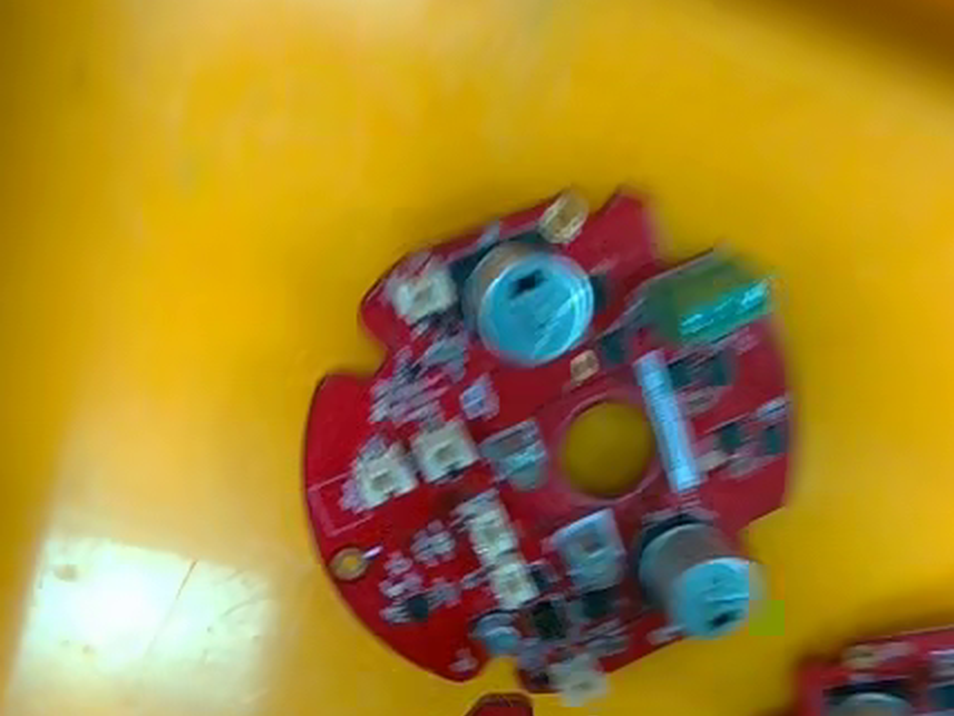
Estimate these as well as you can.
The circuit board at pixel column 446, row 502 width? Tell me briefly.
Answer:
Approximately 8.9 centimeters.
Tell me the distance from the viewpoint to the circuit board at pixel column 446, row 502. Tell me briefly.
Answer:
Around 15.3 centimeters.
